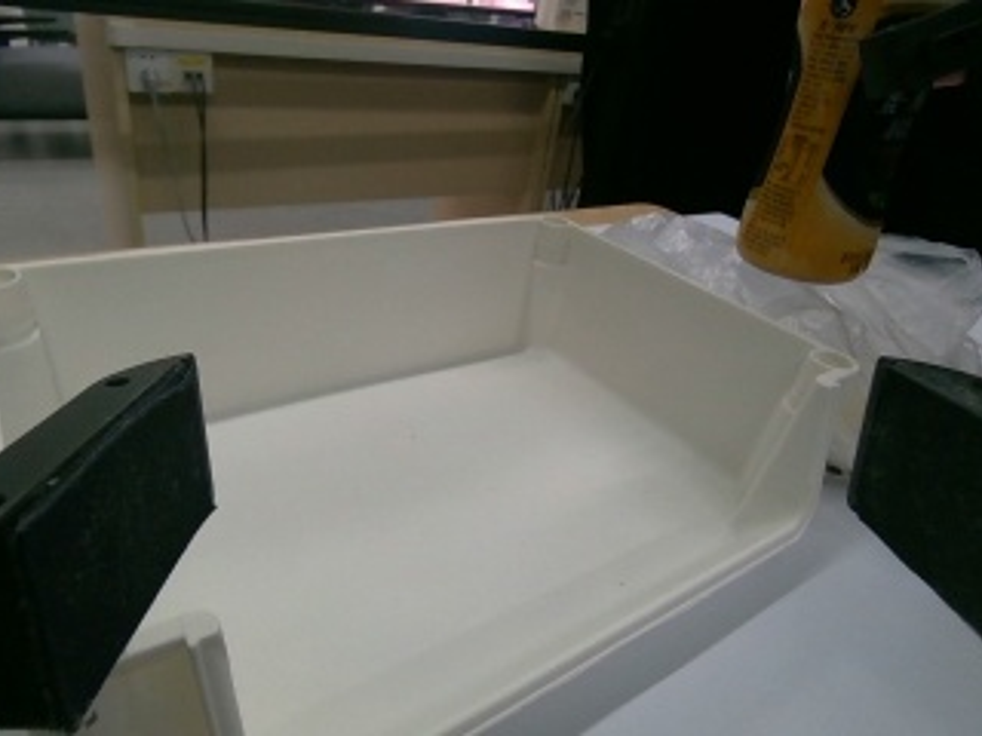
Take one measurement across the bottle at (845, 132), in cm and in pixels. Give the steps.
Actual size ≈ 4.7 cm
Edges: (786, 115), (901, 148)
Apparent size = √((901 - 786)² + (148 - 115)²) = 120 px
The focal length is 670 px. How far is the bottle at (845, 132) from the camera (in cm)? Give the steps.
Distance = focal length × actual size / apparent size = 670 × 4.7 / 120 = 26.2 cm
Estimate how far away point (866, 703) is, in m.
0.226
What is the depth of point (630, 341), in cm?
36.0
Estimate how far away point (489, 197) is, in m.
1.937
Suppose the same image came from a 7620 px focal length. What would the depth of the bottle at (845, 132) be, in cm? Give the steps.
Distance = focal length × actual size / apparent size = 7620 × 4.7 / 120 = 298.4 cm
